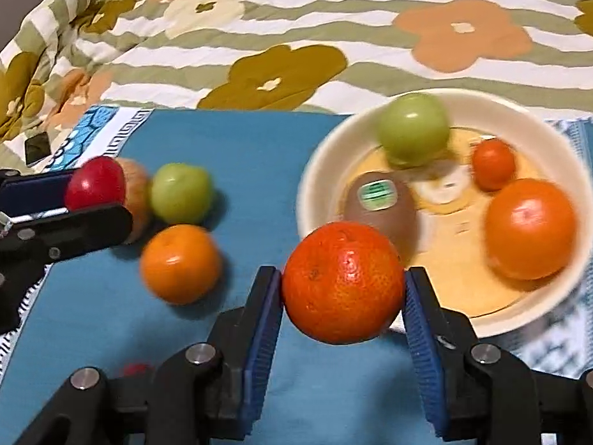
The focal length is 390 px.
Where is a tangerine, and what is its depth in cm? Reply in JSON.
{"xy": [343, 283], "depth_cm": 10.3}
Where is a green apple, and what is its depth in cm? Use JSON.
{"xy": [180, 192], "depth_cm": 27.6}
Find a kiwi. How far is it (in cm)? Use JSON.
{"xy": [382, 211], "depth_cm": 23.3}
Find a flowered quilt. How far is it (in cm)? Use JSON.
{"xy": [371, 32], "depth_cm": 76.9}
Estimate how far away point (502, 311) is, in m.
0.210
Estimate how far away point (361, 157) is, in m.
0.306
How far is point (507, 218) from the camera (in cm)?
20.7
